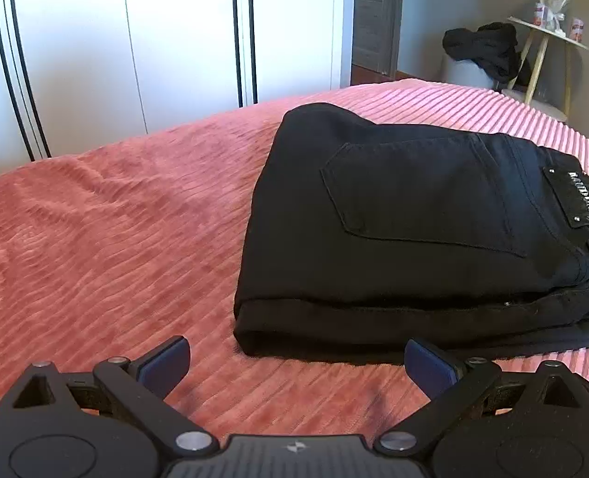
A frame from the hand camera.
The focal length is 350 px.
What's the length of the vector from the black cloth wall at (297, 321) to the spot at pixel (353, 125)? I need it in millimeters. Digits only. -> Can't see any black cloth wall.
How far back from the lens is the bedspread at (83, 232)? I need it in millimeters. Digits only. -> 273
